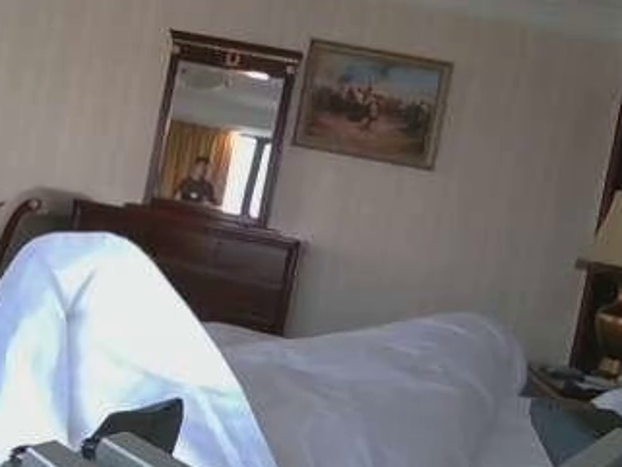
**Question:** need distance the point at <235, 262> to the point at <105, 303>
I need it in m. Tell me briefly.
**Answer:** They're about 2.94 metres apart.

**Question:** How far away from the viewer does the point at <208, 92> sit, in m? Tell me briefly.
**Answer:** About 4.14 metres.

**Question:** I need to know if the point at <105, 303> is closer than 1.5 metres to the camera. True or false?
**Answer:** true

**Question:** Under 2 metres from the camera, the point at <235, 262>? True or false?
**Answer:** false

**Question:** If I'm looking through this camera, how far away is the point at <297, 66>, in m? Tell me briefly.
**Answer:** Roughly 4.11 metres from the viewpoint.

